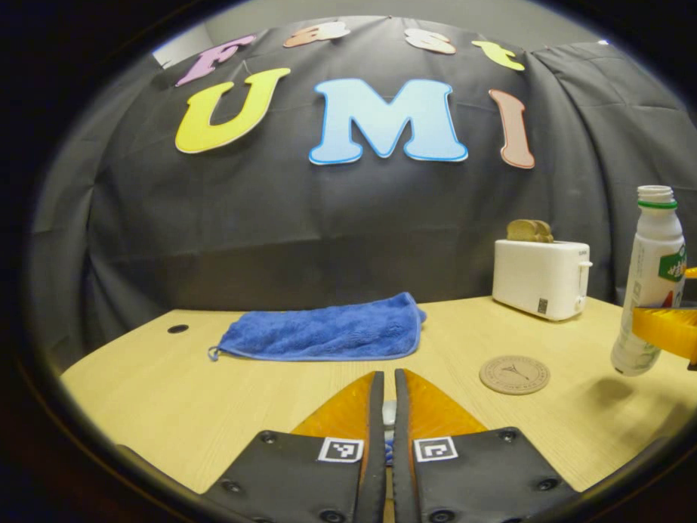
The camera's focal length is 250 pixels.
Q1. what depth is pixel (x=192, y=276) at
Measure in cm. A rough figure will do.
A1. The depth is 58 centimeters.

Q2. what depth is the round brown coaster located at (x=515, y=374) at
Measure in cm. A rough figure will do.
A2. The depth is 23 centimeters.

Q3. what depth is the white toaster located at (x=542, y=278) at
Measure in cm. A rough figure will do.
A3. The depth is 38 centimeters.

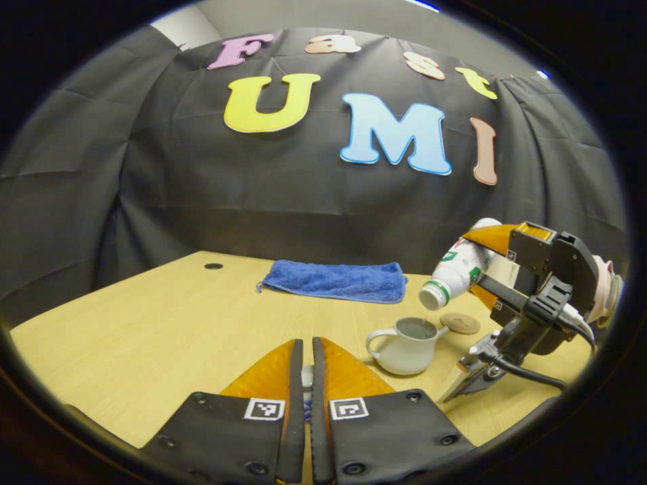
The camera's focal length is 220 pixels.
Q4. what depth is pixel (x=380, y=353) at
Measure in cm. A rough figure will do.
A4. The depth is 24 centimeters.

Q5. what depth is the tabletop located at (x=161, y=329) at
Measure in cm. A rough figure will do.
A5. The depth is 25 centimeters.

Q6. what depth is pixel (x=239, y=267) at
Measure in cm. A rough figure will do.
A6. The depth is 64 centimeters.

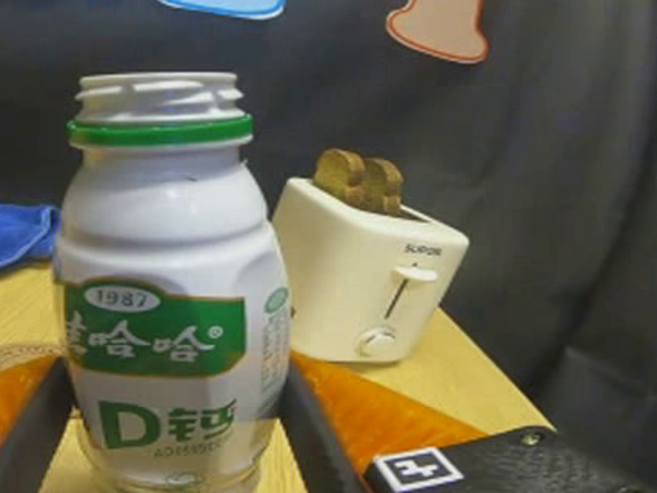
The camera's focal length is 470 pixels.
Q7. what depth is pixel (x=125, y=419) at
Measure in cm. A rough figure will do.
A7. The depth is 10 centimeters.

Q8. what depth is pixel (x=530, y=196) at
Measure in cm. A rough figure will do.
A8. The depth is 60 centimeters.

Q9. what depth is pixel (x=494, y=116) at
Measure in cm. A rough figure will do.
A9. The depth is 57 centimeters.

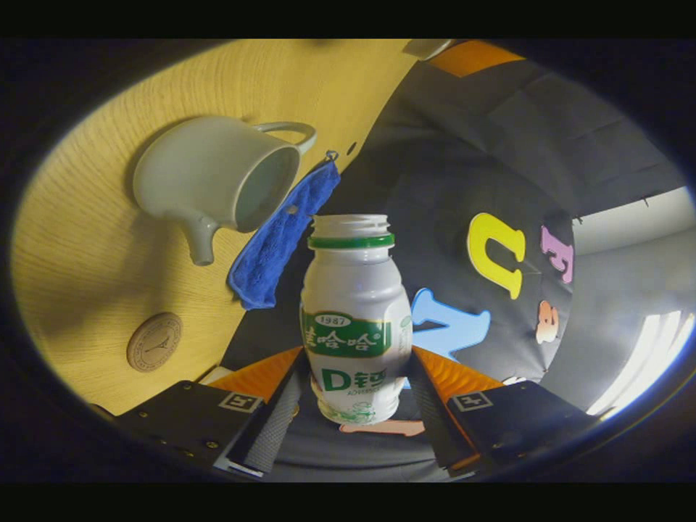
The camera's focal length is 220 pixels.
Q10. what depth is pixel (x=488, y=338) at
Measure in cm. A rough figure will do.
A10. The depth is 53 centimeters.

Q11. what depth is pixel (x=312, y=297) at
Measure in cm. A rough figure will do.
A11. The depth is 10 centimeters.

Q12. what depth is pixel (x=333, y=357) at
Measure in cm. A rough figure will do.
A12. The depth is 10 centimeters.

